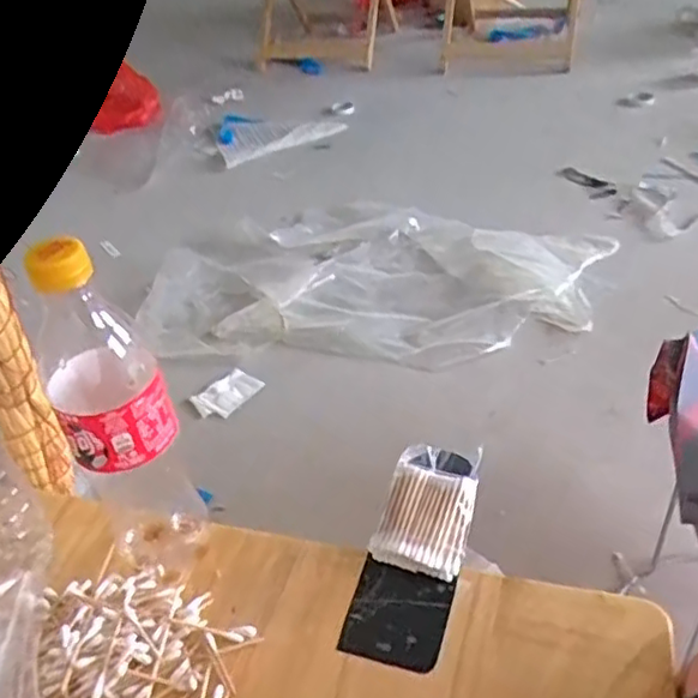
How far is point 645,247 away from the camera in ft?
4.996

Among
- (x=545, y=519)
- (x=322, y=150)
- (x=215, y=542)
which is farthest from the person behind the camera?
(x=322, y=150)

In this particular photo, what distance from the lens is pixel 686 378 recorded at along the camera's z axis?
669mm

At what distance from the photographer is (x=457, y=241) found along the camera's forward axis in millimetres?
1538

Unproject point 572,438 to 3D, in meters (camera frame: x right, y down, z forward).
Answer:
(0.374, 0.149, 1.205)

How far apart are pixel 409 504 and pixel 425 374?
819mm

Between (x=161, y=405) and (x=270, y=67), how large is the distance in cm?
202.9

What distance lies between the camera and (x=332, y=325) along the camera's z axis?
4.650 feet

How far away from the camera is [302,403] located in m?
1.293

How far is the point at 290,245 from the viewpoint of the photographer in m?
1.569

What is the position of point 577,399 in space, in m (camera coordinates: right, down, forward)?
(0.399, 0.089, 1.259)

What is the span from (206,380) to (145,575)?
88.7cm

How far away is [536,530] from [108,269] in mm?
1083

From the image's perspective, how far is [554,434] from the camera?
47.68 inches

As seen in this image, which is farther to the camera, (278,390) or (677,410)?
(278,390)

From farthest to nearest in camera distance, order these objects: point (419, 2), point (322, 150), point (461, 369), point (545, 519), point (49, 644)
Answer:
point (419, 2) > point (322, 150) > point (461, 369) > point (545, 519) > point (49, 644)

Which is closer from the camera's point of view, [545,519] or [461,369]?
[545,519]

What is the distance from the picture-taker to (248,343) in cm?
140.1

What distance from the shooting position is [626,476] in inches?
44.58

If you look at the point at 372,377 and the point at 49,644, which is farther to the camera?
the point at 372,377

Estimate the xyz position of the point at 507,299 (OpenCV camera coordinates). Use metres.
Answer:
(0.313, -0.098, 1.421)

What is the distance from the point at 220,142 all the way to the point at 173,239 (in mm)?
384

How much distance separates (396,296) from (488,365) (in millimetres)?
255
